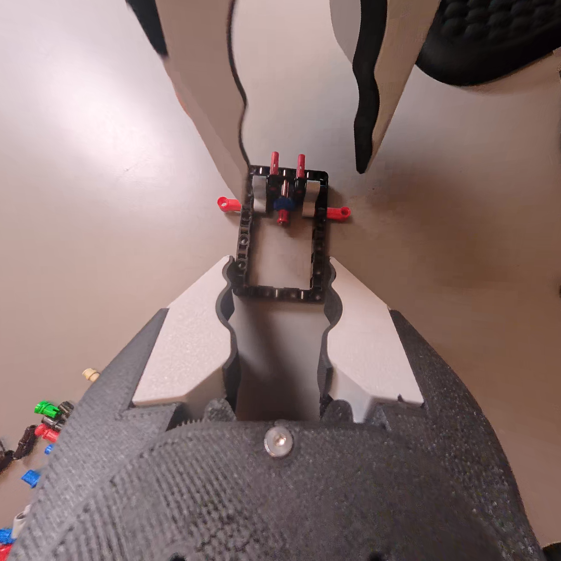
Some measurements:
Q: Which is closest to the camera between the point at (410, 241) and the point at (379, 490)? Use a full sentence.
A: Looking at the point at (410, 241) and the point at (379, 490), the camera sits closer to the point at (379, 490).
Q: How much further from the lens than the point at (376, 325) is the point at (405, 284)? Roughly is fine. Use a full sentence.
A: The offset in depth of the point at (405, 284) relative to the point at (376, 325) is 7cm.
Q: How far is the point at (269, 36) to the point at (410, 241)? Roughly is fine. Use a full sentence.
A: From the point at (269, 36) to the point at (410, 241) it is 20cm.
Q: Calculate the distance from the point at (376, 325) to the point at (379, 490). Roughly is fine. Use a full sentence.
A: Going straight from the point at (376, 325) to the point at (379, 490) covers 5cm.
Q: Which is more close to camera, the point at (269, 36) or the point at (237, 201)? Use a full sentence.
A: Comparing the point at (269, 36) and the point at (237, 201), the smaller distance from the camera belongs to the point at (237, 201).
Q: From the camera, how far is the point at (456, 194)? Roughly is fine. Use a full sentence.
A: The image puts the point at (456, 194) at a depth of 17cm.
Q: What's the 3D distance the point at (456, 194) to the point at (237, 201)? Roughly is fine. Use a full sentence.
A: The actual distance between the point at (456, 194) and the point at (237, 201) is close to 16cm.
